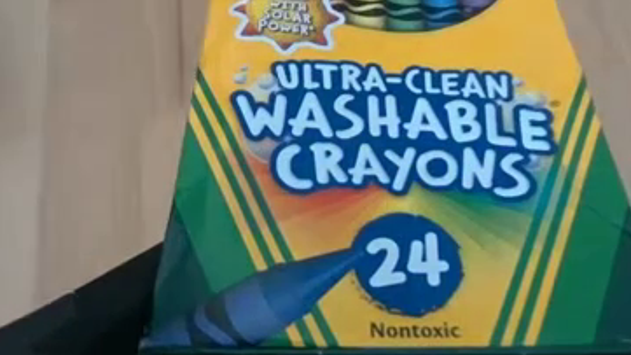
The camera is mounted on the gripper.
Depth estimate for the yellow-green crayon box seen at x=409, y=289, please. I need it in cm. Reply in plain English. The photo places the yellow-green crayon box at a depth of 7 cm.
